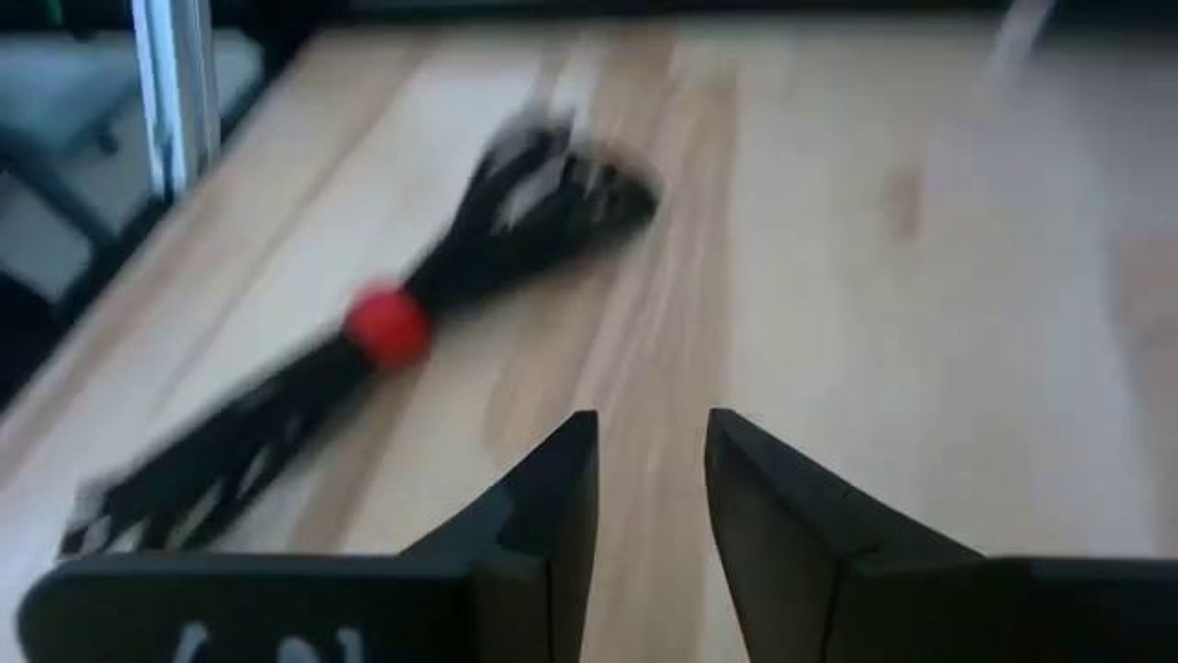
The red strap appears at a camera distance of 16 cm.
